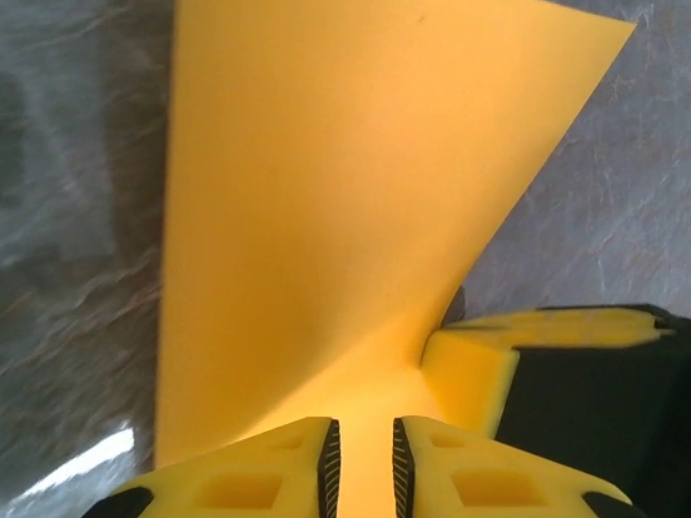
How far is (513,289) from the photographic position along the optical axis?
0.599ft

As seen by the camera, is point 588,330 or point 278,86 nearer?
point 278,86

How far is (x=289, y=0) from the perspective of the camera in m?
0.103

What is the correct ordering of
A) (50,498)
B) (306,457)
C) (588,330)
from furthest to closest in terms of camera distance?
1. (588,330)
2. (50,498)
3. (306,457)

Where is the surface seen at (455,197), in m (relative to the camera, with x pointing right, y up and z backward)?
(0.034, 0.019, -0.150)

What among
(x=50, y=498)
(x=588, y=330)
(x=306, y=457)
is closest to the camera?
(x=306, y=457)

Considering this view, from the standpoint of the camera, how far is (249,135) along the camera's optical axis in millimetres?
103

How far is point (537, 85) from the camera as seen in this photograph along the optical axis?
0.167 meters

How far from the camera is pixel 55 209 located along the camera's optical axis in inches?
3.35

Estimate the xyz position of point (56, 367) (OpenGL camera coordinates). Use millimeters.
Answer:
(-52, -20, -90)

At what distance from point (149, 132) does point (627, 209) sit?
0.227 meters

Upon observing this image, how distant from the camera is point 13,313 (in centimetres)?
8.4

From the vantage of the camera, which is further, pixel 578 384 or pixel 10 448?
pixel 578 384

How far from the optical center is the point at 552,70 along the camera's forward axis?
17.1 centimetres

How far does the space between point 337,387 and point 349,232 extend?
42 mm

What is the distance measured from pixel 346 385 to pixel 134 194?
74 millimetres

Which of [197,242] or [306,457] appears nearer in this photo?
[306,457]

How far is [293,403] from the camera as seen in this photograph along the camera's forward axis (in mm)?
124

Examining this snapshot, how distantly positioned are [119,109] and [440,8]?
0.088 m

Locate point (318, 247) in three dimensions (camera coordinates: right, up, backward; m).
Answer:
(-0.006, 0.003, -0.120)

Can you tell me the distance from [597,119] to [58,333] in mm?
205

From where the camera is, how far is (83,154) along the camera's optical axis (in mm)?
86
